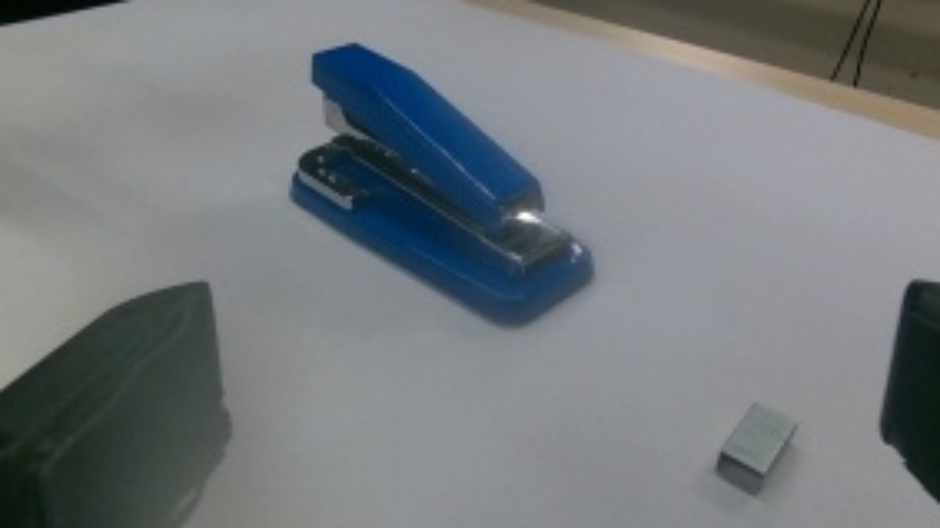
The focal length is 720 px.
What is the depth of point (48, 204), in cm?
30.2
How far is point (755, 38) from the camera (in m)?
1.483
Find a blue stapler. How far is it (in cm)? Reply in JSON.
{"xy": [413, 180], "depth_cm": 27.7}
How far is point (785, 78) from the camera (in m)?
0.502
